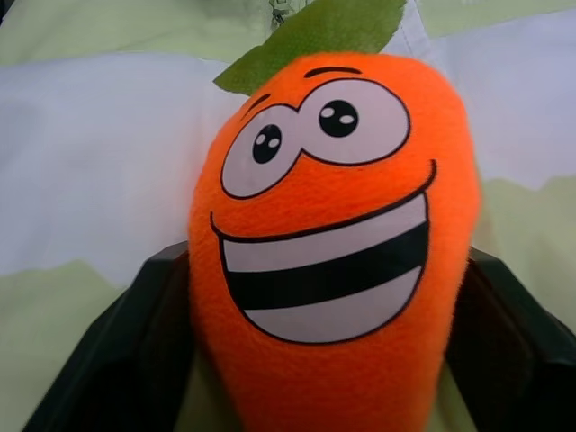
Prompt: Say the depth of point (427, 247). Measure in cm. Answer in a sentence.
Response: From where the picture was taken, point (427, 247) is about 6.2 centimetres away.

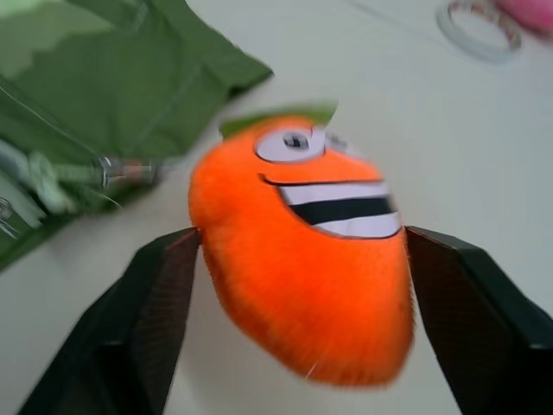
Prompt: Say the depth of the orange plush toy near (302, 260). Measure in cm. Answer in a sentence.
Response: From where the picture was taken, the orange plush toy near (302, 260) is about 8.4 centimetres away.

